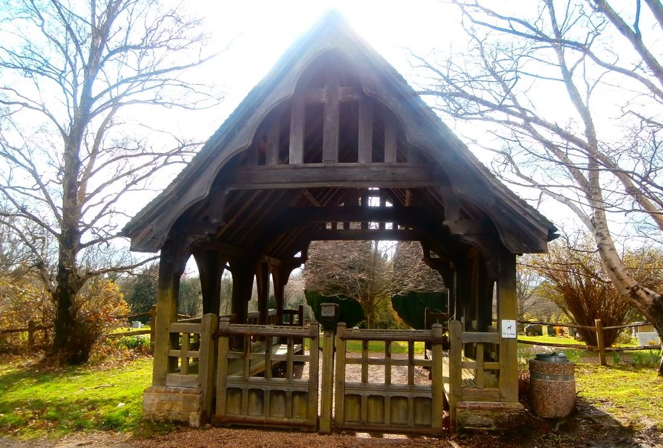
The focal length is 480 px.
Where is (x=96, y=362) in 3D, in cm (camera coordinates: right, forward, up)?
(-547, 1125, -322)

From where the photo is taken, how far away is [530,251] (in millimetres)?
5852

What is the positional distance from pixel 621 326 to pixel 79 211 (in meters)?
14.0

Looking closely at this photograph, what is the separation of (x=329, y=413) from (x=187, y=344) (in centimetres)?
206

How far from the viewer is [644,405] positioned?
7336 millimetres

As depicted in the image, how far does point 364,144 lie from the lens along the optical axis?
6.29 metres

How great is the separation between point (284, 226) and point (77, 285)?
5228 millimetres

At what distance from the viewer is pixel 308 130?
820cm

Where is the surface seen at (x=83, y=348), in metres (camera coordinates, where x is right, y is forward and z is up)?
(-5.64, 10.99, -2.83)

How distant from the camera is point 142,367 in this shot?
1101 cm

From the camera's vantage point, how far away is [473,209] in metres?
6.71

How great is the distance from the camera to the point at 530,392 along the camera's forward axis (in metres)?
6.84

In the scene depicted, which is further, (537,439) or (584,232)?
(584,232)

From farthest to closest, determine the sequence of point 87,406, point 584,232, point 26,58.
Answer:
point 584,232 > point 26,58 > point 87,406

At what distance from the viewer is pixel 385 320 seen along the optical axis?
2131 centimetres

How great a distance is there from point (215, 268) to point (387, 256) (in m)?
12.3

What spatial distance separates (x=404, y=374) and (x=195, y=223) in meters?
7.03

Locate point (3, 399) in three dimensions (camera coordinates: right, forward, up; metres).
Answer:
(-5.21, 7.69, -2.79)

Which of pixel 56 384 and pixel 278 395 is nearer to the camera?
pixel 278 395

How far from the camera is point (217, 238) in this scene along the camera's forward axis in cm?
809

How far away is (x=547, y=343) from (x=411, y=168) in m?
9.94

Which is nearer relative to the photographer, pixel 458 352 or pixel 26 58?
pixel 458 352

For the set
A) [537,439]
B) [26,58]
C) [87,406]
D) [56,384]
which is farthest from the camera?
[26,58]
